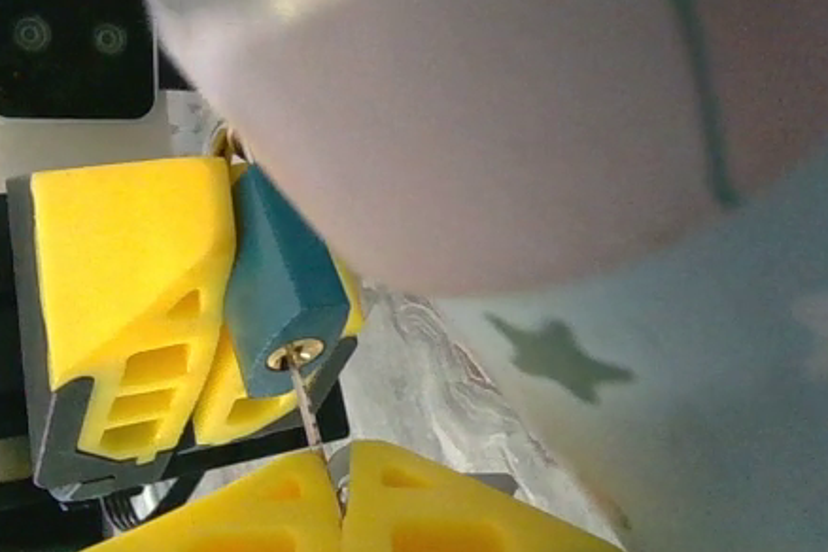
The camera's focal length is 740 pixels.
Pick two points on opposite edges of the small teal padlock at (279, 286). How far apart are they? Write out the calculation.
Physical size ≈ 3.6 cm
Edges: (237, 143), (306, 377)
Size in the image = √((306 - 237)² + (377 - 143)²) = 244 px
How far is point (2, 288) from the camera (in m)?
0.161
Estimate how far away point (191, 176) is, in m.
0.107
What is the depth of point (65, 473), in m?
0.134
